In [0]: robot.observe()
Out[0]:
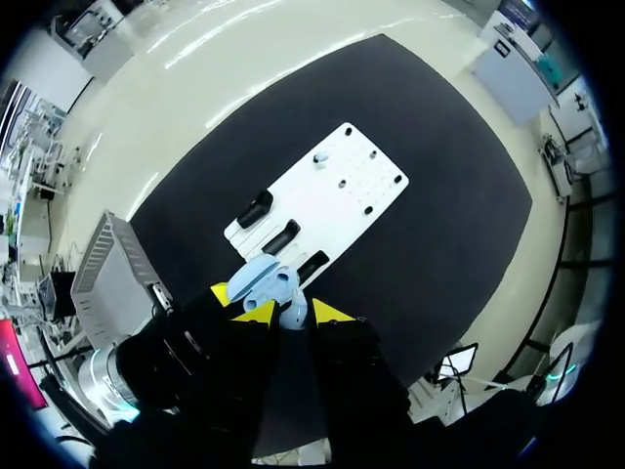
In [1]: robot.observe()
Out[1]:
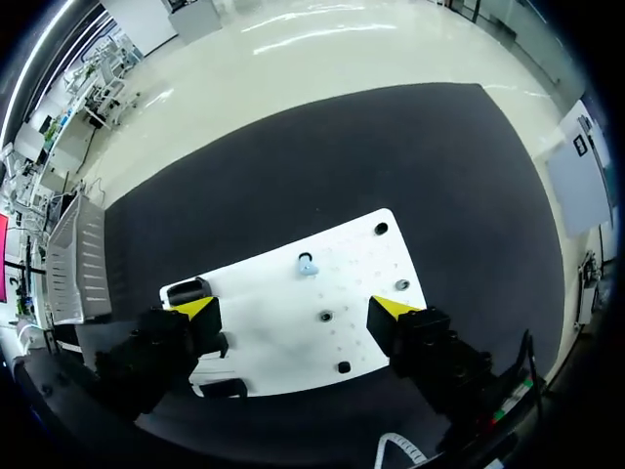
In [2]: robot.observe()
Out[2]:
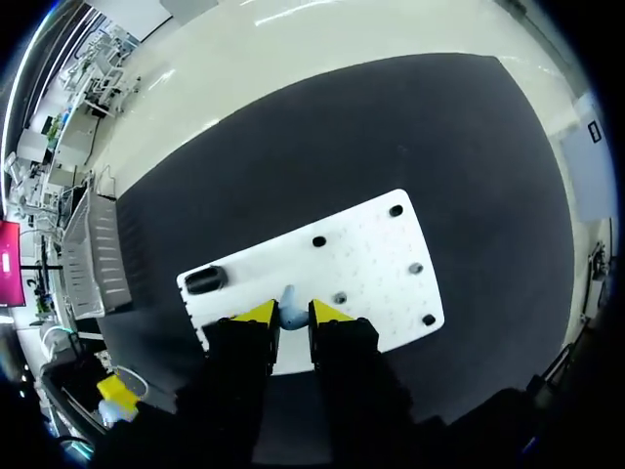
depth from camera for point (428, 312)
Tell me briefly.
Point (428, 312) lies at roughly 17.3 cm from the camera.

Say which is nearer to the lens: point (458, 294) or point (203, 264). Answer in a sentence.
Between point (458, 294) and point (203, 264), the lens is nearest to point (458, 294).

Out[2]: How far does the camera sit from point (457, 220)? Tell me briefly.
Looking through the camera, point (457, 220) is about 17.7 cm away.

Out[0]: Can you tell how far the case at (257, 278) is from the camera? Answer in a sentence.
Relative to the camera, the case at (257, 278) sits at a depth of 14.6 cm.

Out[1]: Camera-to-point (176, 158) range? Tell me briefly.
The camera's distance to point (176, 158) comes out to 27.3 cm.

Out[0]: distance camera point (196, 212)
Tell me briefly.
The camera depth at point (196, 212) is 34.4 cm.

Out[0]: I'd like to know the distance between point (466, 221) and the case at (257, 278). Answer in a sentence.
The 3D distance between point (466, 221) and the case at (257, 278) comes to 40.4 cm.

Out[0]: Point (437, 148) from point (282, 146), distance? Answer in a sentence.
The vector from point (437, 148) to point (282, 146) has a length of 31.5 cm.

